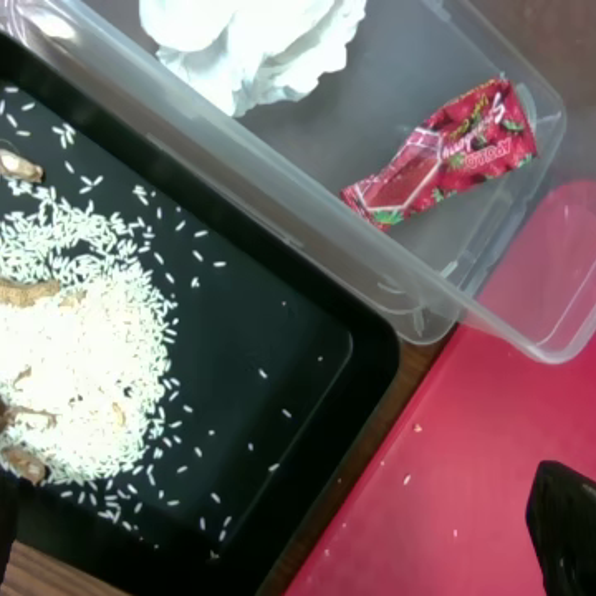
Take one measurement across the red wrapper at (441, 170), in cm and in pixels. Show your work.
True size ≈ 4.3 cm
Edges: (419, 127), (453, 194)
Apparent size = √((453 - 419)² + (194 - 127)²) = 75 px
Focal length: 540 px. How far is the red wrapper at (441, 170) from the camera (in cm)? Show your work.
Distance = focal length · true size / apparent size = 540 · 4.3 / 75 = 31.0 cm
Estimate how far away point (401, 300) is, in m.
0.331
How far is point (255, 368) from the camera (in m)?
0.311
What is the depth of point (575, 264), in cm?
26.8
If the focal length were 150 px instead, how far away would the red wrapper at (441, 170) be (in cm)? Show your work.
Distance = focal length · true size / apparent size = 150 · 4.3 / 75 = 8.6 cm
